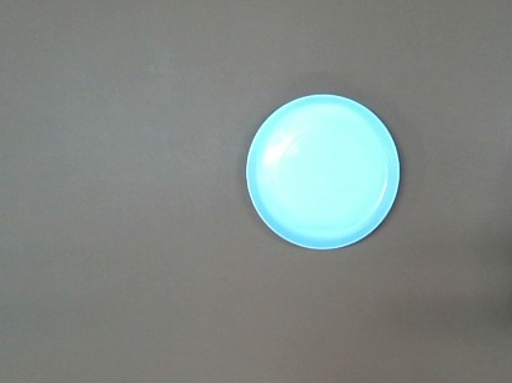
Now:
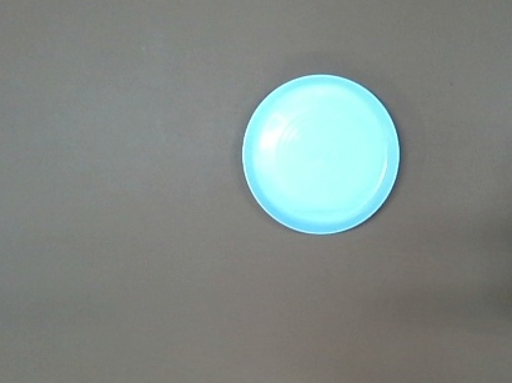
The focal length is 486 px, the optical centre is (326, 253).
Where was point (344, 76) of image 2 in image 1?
[346, 96]
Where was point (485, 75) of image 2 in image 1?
[483, 96]
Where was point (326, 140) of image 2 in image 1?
[328, 157]
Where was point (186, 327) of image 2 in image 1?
[189, 339]
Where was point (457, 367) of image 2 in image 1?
[456, 380]
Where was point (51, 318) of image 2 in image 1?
[55, 330]
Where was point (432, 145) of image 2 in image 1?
[432, 163]
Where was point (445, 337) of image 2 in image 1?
[443, 350]
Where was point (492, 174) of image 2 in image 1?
[490, 191]
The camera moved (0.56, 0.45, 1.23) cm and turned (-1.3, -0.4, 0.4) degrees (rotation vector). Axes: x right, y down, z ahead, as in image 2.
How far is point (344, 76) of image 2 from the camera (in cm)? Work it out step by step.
In image 1: (346, 96)
Lens distortion: small
Corrected for the turn = (346, 96) rotated by (1.3, 0.4, -0.4) degrees = (348, 84)
Shift in y = 84 − 76 = 8 px, too small to triangulate
Depth ≈ 57.1 cm
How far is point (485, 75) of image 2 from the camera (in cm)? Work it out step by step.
In image 1: (483, 96)
Lens distortion: small
Corrected for the turn = (483, 96) rotated by (1.3, 0.4, -0.4) degrees = (487, 82)
Shift in y = 82 − 75 = 7 px, too small to triangulate
Depth ≈ 56.4 cm
